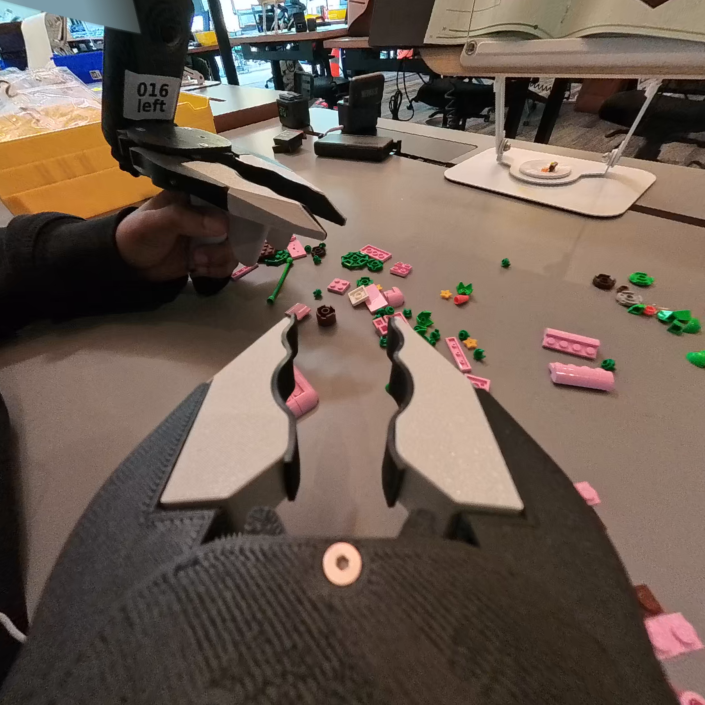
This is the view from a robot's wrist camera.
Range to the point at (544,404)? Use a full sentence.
The depth of the point at (544,404) is 20.2 centimeters.
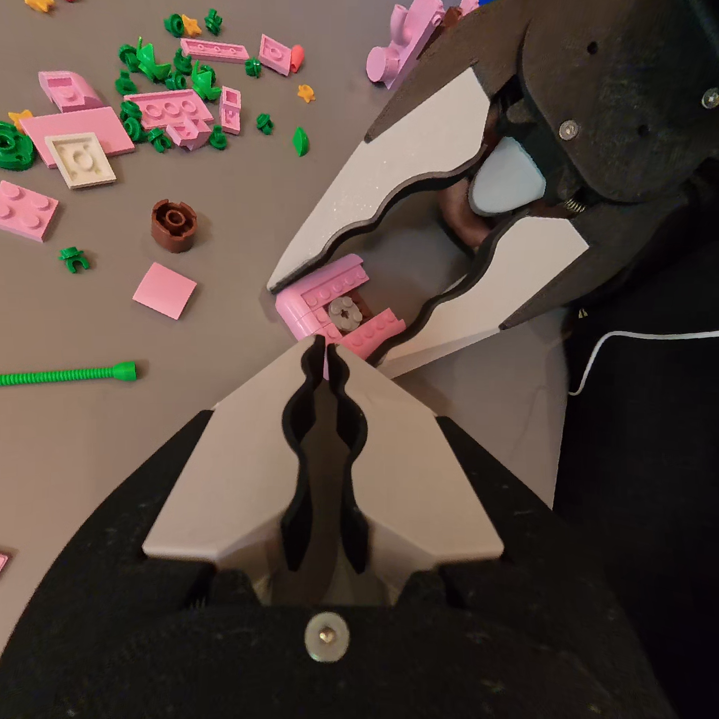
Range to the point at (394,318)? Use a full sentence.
The depth of the point at (394,318) is 18.0 centimeters.
